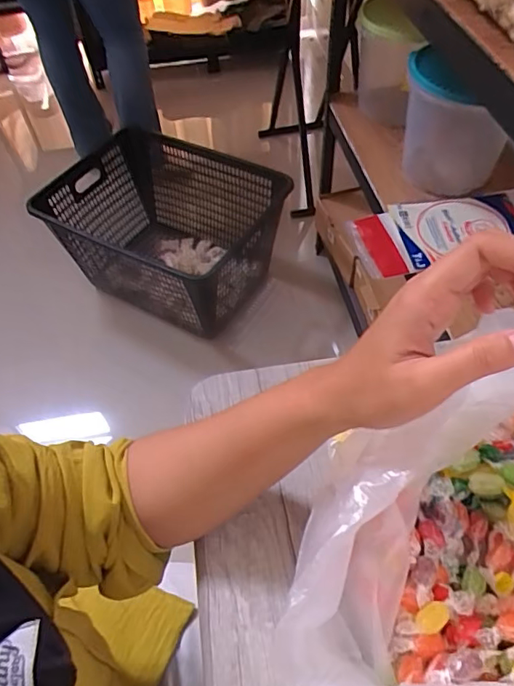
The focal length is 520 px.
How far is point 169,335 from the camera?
156.9cm

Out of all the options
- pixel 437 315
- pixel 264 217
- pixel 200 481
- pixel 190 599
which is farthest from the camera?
pixel 264 217

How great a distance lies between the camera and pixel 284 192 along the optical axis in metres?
1.38

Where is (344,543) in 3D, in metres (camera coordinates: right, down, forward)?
(0.043, 0.100, 0.256)

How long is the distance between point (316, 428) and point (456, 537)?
0.429 ft

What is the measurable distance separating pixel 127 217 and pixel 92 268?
1.084 feet

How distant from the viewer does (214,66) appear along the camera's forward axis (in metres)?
2.49

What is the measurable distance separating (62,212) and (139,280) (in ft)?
1.02

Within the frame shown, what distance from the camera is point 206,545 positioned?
13.78 inches

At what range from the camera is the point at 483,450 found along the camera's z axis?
0.35 metres

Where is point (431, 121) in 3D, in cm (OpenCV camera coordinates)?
(32.8, -41.6, 97.4)

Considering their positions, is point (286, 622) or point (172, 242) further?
point (172, 242)

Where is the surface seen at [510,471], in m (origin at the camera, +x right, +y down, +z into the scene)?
(0.164, 0.083, 0.333)

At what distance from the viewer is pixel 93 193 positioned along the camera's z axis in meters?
1.56

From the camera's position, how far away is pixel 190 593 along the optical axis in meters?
0.50

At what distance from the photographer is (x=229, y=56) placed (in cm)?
242.0

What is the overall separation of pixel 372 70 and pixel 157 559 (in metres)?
1.20

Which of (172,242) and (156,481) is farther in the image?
(172,242)

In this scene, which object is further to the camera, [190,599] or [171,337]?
[171,337]

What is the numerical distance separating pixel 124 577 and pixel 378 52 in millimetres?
1162

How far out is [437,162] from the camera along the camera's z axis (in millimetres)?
1073

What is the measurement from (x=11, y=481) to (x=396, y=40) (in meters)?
1.12

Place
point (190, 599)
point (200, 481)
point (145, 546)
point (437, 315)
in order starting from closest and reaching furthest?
point (437, 315) < point (200, 481) < point (145, 546) < point (190, 599)
